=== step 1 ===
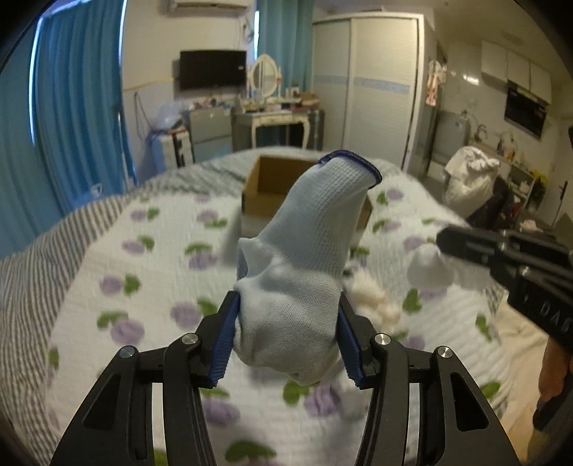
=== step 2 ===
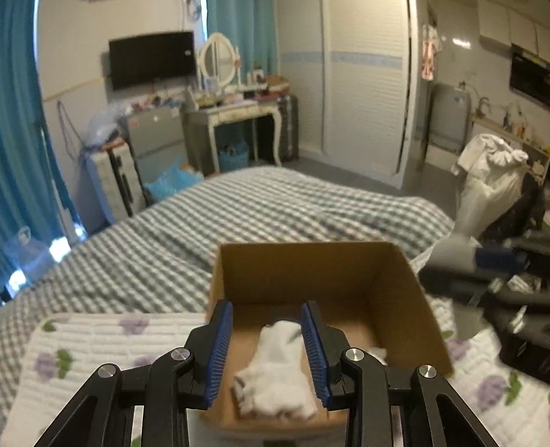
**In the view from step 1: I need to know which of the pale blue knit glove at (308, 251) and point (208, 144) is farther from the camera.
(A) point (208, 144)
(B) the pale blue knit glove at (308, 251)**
A

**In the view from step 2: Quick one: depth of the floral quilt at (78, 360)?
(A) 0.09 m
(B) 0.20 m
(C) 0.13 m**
B

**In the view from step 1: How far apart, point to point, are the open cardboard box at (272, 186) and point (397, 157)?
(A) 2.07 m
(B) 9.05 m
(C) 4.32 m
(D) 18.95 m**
A

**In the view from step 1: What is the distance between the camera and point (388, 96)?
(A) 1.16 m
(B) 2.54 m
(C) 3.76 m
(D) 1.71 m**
D

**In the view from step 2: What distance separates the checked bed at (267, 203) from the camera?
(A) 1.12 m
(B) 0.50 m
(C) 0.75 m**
B

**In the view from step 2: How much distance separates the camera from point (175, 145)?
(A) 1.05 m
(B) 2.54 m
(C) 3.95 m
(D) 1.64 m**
D

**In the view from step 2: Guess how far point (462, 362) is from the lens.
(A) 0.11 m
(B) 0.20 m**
B

